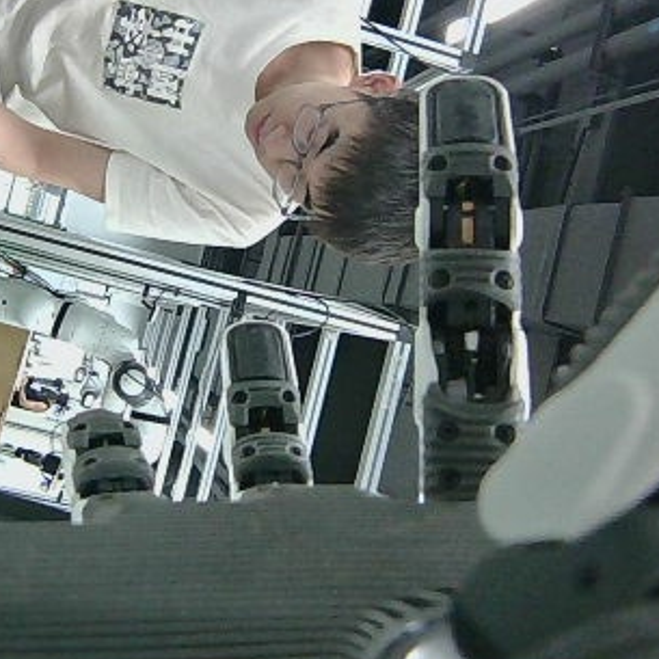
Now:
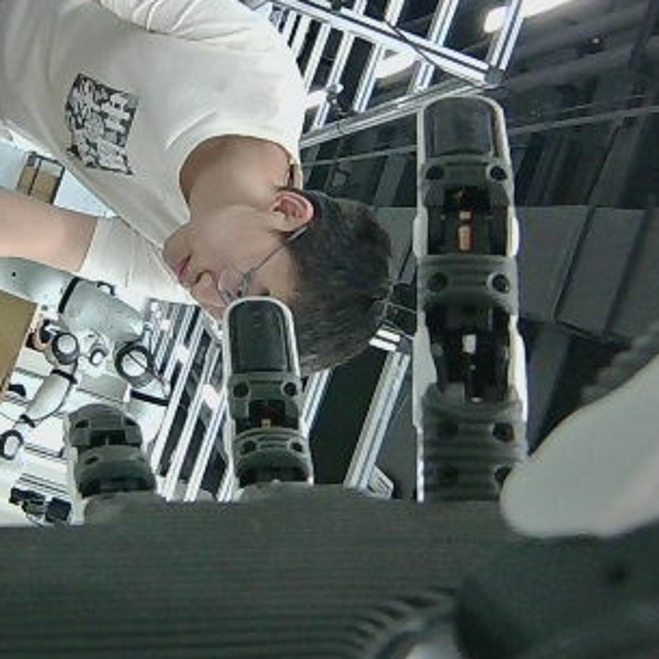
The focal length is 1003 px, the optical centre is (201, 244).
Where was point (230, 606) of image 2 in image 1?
on the gripper
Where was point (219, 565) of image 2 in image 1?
on the gripper
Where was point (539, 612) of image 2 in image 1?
on the gripper
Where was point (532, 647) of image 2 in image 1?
on the gripper
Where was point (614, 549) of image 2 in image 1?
on the gripper
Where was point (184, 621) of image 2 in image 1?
on the gripper
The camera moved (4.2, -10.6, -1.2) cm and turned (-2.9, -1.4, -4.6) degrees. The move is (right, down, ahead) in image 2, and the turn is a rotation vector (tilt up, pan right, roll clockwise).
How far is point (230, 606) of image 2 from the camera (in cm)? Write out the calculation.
Match in image 1: it moves with the camera, so can't triangulate
Depth ≈ 10.1 cm
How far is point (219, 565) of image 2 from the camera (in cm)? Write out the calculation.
Match in image 1: it moves with the camera, so can't triangulate
Depth ≈ 10.6 cm
